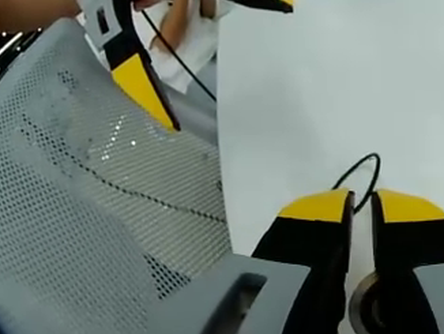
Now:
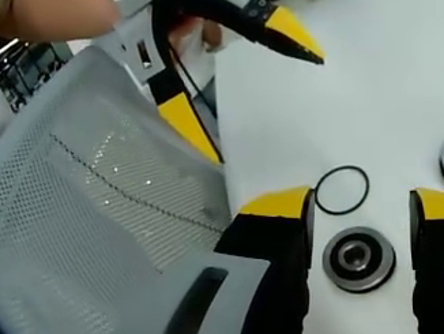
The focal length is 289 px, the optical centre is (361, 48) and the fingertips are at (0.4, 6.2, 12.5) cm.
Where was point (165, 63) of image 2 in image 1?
[122, 26]
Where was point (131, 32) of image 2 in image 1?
[93, 1]
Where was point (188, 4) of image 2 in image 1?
out of view
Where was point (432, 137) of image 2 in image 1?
out of view
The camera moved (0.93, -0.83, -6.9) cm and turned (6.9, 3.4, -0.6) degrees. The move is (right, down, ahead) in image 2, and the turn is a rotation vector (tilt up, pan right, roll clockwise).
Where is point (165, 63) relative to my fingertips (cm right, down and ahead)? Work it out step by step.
In image 1: (122, 26)
Lens distortion: too large to triangulate
Estimated depth ≈ 15.4 cm
Right of the camera ≈ -12.5 cm
Down from the camera ≈ 1.0 cm
Offset = (right, down, depth) − fingertips = (-12.5, 1.0, 15.4) − (0.4, 6.2, 12.5) = (-12.9, -5.2, 2.9) cm
Between the fingers? no
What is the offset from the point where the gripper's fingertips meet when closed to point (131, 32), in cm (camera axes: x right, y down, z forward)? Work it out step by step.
In image 1: (93, 1)
Lens distortion: too large to triangulate
Estimated depth ≈ 15.6 cm
Right of the camera ≈ -16.2 cm
Down from the camera ≈ -1.1 cm
Offset = (right, down, depth) − fingertips = (-16.2, -1.1, 15.6) − (0.4, 6.2, 12.5) = (-16.6, -7.3, 3.1) cm
Between the fingers? no
